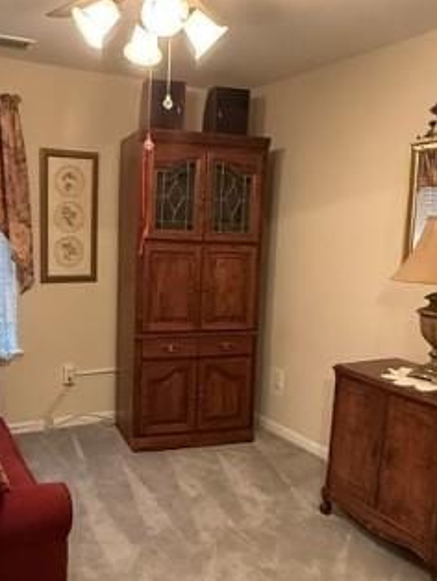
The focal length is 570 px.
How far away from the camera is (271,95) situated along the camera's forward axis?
401 cm

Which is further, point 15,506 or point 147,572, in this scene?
point 147,572

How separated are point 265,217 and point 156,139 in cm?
93

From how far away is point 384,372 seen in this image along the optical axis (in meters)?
2.75

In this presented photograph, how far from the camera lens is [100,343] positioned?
3.90 metres

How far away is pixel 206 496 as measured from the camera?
2.96 m

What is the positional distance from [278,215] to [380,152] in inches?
35.8

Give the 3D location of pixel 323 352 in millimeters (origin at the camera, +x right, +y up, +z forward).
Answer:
(628, -405, 3615)

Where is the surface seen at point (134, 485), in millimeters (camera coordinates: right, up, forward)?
(-479, -1088, 3025)

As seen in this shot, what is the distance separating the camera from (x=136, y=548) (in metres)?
2.43

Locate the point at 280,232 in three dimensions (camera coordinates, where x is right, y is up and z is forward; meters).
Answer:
(0.40, 0.38, 3.98)

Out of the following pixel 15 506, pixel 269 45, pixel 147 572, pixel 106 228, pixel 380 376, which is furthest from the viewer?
pixel 106 228

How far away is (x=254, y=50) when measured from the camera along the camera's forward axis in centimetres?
328

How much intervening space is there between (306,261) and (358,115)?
0.92m

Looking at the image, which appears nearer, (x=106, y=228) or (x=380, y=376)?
(x=380, y=376)

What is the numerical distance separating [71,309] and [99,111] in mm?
1329

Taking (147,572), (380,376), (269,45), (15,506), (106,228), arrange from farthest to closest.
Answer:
(106,228)
(269,45)
(380,376)
(147,572)
(15,506)

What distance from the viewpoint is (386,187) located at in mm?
3215

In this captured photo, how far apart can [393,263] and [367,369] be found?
2.19 ft

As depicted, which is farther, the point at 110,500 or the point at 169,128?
the point at 169,128

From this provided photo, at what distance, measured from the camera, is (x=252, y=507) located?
9.45ft

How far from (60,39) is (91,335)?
186cm

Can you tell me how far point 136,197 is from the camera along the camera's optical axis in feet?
11.4
